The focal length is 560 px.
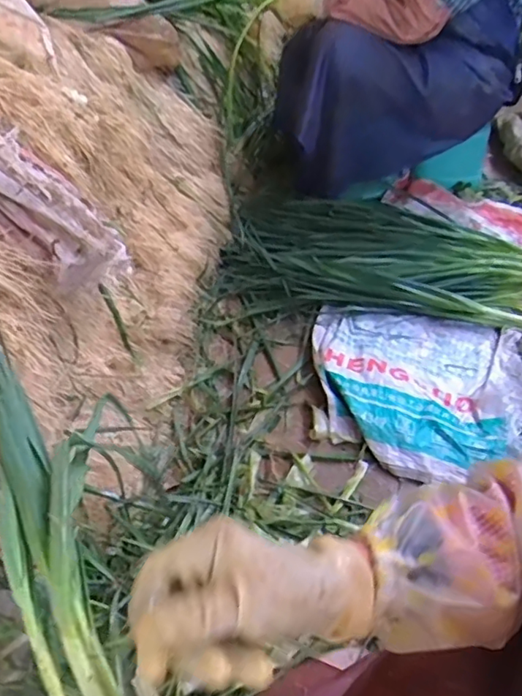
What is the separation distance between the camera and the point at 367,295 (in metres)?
1.211

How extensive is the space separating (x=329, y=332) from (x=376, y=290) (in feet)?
0.475

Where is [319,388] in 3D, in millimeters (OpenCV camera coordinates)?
(117, 81, 1108)

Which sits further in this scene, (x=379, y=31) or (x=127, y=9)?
(x=379, y=31)

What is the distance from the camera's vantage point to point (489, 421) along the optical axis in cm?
104.9

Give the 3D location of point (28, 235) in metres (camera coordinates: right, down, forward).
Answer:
(-0.261, -0.127, 0.661)

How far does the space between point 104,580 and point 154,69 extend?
0.971m

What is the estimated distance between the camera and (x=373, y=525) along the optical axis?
14.99 inches

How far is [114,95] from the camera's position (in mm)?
1077

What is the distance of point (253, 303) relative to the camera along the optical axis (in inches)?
49.71

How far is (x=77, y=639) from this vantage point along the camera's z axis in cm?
41.4

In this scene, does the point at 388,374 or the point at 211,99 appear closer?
the point at 388,374

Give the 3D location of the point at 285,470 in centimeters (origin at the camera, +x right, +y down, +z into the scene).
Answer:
(4.5, 22.2, 101.1)

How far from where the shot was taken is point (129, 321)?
1.017 meters

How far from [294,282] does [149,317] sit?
33.9 centimetres

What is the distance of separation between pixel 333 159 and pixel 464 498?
1.313 metres

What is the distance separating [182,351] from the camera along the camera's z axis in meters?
1.152

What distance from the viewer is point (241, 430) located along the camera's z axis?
1.059 metres

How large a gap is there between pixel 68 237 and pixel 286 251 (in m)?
0.730

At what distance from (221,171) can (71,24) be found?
16.19 inches

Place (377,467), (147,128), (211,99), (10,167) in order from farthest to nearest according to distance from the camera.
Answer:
(211,99) > (147,128) > (377,467) > (10,167)

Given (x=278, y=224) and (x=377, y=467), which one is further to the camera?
(x=278, y=224)

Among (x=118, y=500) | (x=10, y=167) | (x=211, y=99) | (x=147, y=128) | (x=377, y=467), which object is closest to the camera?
(x=10, y=167)
